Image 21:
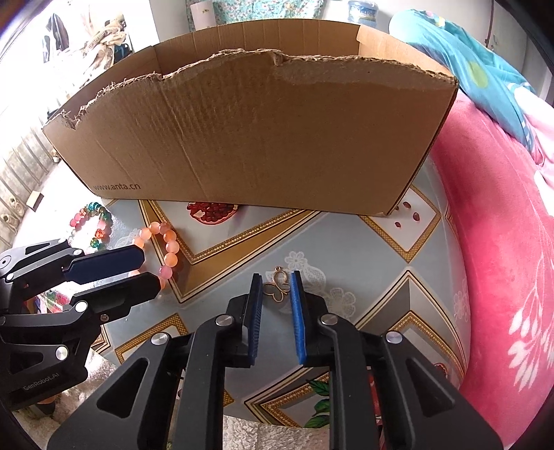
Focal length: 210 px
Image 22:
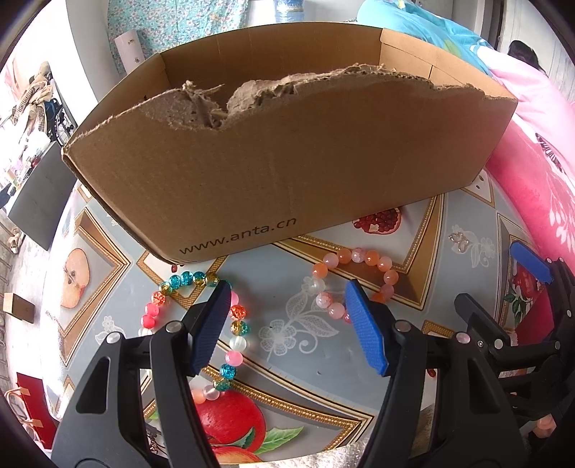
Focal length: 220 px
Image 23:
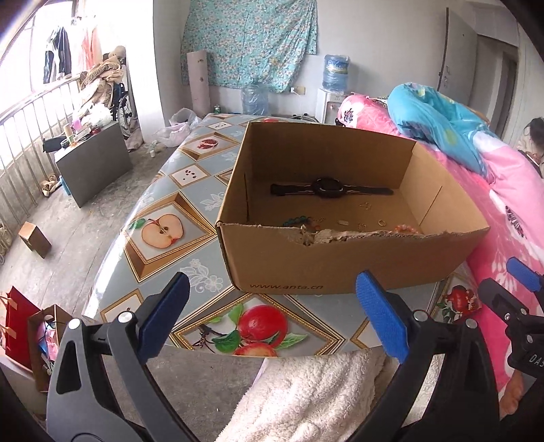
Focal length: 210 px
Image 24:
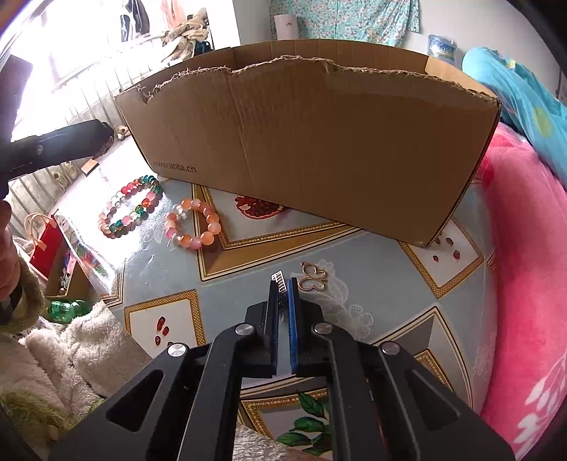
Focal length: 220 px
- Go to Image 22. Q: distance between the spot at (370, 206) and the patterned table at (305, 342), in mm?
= 101
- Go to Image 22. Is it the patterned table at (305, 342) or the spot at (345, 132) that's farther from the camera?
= patterned table at (305, 342)
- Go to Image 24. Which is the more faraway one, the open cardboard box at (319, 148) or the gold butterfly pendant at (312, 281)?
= gold butterfly pendant
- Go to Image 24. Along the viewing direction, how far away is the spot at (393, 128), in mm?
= 83
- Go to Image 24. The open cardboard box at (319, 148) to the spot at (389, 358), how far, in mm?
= 106
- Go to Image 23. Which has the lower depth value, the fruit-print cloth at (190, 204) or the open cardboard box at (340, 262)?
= open cardboard box
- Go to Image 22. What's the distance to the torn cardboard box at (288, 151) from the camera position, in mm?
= 89
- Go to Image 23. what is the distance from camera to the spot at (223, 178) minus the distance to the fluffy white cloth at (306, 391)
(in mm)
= 230
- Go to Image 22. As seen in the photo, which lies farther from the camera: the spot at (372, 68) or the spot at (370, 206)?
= spot at (370, 206)
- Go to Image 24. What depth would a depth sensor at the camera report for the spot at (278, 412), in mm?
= 88
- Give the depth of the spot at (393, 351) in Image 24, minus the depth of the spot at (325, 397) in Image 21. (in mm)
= -30
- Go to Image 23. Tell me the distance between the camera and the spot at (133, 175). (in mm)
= 1271
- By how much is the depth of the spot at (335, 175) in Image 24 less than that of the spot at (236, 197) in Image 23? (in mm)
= 77
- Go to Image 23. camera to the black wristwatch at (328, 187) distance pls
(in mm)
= 343
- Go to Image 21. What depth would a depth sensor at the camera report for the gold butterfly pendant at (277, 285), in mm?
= 130
